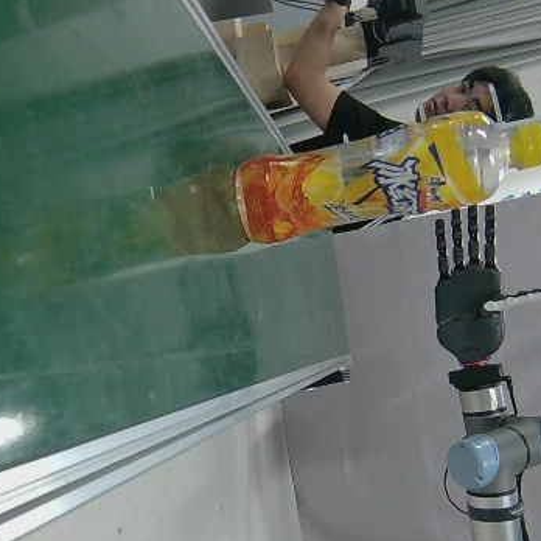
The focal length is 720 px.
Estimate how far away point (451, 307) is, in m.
1.21
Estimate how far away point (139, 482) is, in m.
0.79
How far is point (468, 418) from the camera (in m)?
1.21
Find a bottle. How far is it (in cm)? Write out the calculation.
Pixel: (445, 162)
Opposite edges: (383, 133), (402, 215)
Span in pixels = sqrt((402 - 383)^2 + (215 - 133)^2) = 84 px
Physical span: about 5.6 cm
Depth = focal length * physical span / span in pixels = 720 * 5.6 / 84 = 48.0 cm
